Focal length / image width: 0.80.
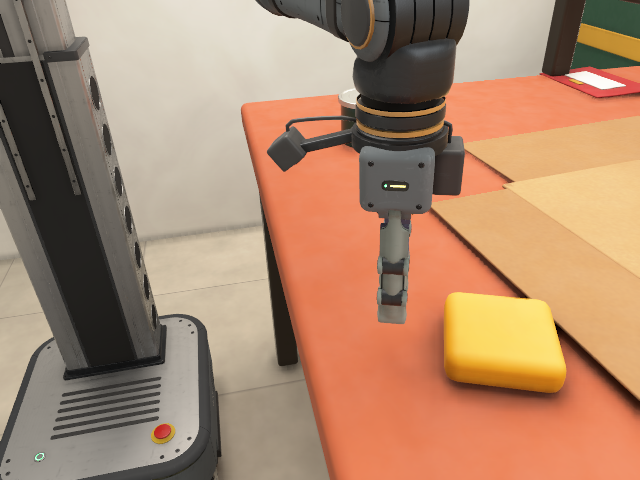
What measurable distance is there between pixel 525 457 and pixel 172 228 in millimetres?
1884

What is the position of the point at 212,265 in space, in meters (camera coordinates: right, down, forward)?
(-0.405, 0.096, 1.952)

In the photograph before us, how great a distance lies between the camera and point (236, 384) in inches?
57.33

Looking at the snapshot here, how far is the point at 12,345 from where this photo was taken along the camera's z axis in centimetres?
161.7

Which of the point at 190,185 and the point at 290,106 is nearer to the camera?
the point at 290,106

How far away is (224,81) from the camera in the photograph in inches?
72.69

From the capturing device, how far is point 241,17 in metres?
1.748

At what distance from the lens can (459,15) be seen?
316 millimetres

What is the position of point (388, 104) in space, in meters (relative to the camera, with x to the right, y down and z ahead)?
(0.045, -0.090, 0.342)

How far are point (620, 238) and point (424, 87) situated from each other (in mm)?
431

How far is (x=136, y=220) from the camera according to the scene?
6.747 ft

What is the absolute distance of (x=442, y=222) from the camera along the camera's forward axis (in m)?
0.694

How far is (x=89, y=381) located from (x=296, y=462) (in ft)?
1.691

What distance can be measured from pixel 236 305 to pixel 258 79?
0.811 meters

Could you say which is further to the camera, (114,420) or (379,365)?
(114,420)

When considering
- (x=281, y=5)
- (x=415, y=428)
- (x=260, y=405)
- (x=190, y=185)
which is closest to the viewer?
(x=415, y=428)

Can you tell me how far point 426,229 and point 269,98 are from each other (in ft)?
4.501

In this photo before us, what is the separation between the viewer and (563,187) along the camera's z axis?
29.39 inches

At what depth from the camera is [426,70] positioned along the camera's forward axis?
322 mm

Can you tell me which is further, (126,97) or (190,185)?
(190,185)

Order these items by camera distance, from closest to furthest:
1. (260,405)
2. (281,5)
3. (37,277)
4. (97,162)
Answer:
(281,5)
(97,162)
(37,277)
(260,405)

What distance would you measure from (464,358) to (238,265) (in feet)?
5.135

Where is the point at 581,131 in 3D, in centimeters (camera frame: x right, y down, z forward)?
(47.5, -19.7, 94.0)
